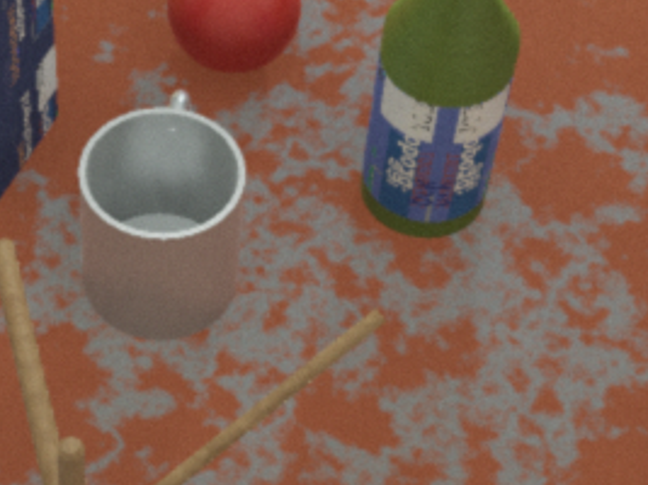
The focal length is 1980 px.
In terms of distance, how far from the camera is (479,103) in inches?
39.59

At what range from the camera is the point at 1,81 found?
1019 mm

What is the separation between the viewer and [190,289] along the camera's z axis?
1.01m

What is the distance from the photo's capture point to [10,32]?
3.300 feet

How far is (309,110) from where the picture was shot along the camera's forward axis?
1.14 m
